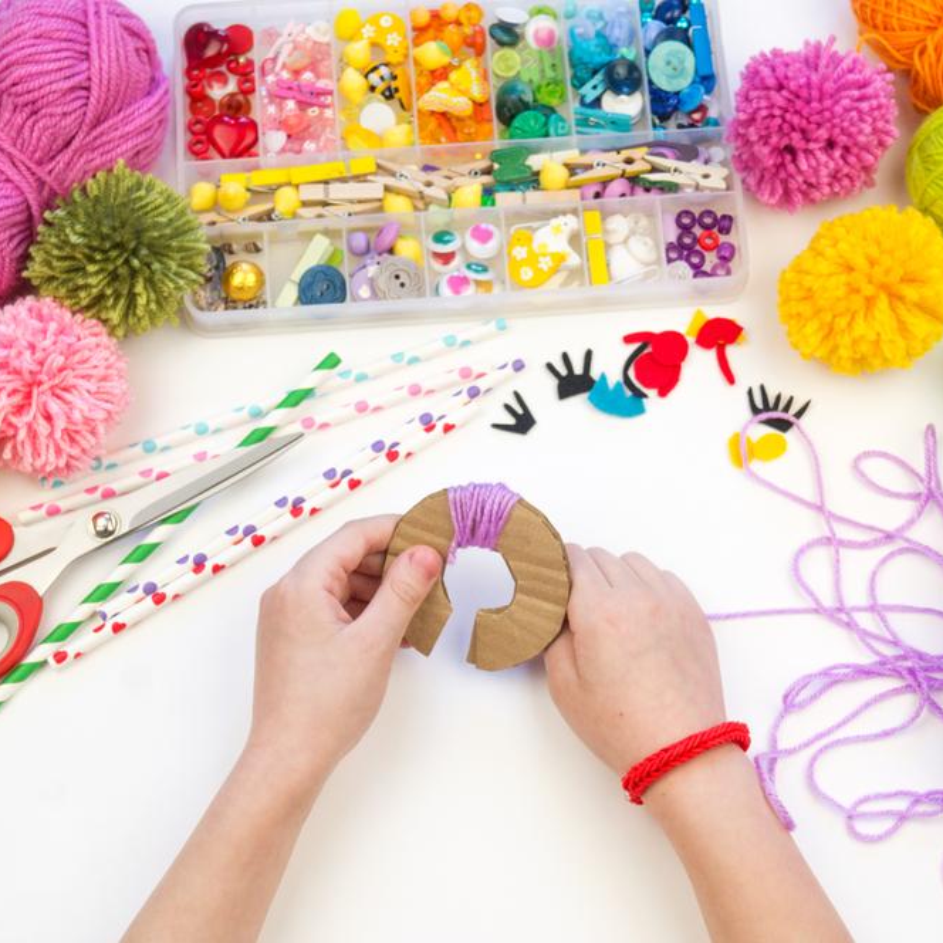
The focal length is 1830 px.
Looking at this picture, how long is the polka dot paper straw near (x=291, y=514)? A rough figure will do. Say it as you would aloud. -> Twenty centimetres.
